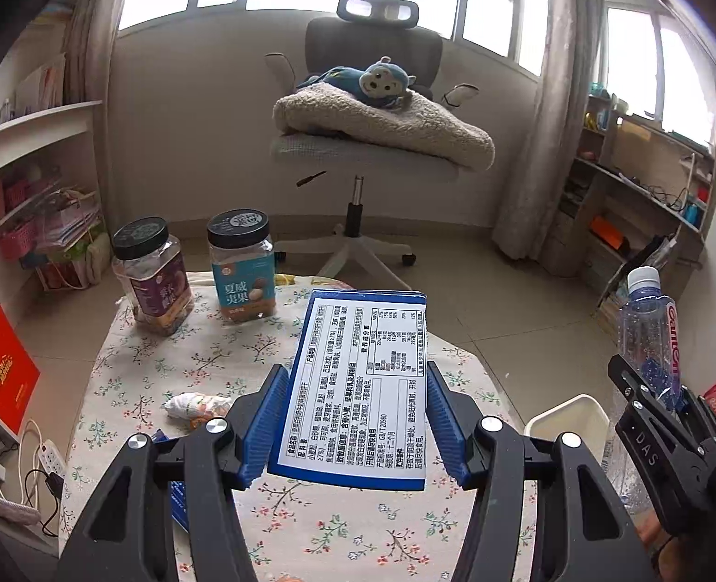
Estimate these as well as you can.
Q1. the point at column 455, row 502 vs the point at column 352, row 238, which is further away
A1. point at column 352, row 238

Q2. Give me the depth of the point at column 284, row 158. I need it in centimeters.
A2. 58.6

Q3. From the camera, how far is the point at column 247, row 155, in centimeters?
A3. 105.9

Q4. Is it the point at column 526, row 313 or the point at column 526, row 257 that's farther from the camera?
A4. point at column 526, row 257

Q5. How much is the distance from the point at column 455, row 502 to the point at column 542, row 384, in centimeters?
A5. 69.8

